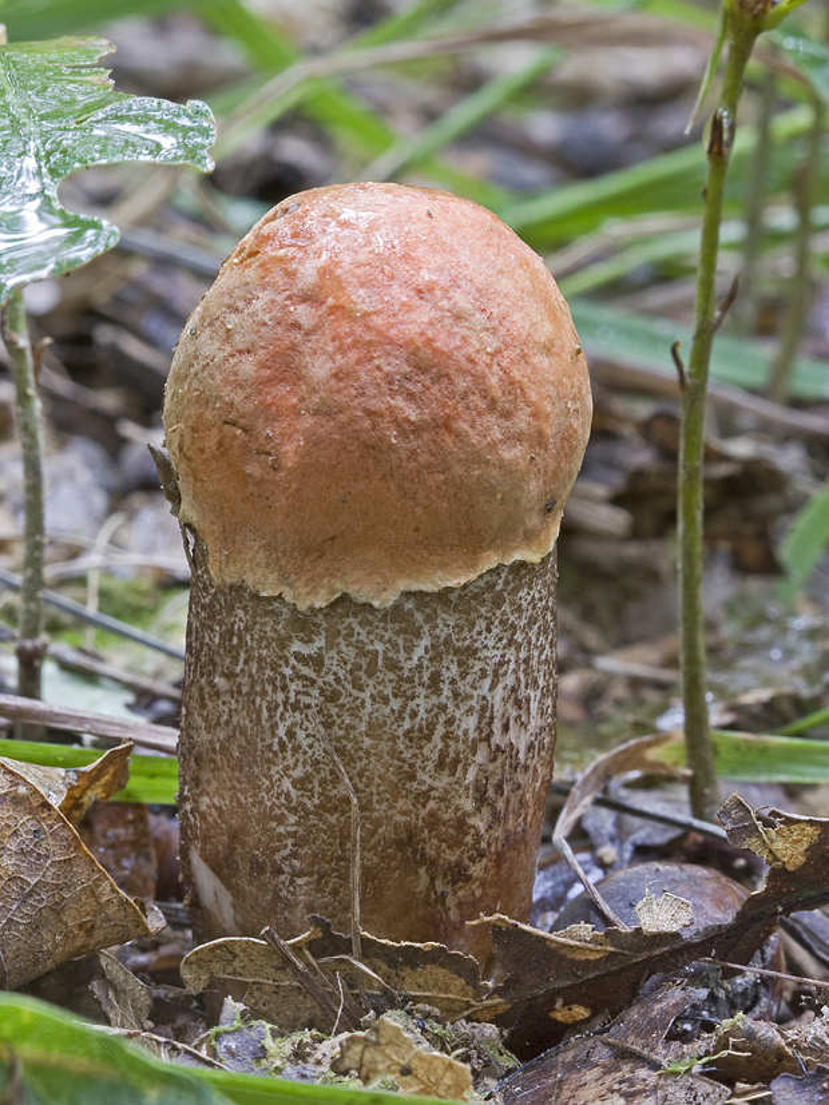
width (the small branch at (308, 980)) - 0.002 metres.
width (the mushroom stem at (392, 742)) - 0.055 metres.
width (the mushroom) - 0.048 metres.
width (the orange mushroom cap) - 0.058 metres.
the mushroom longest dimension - 0.098 metres.
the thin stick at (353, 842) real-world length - 0.038 metres.
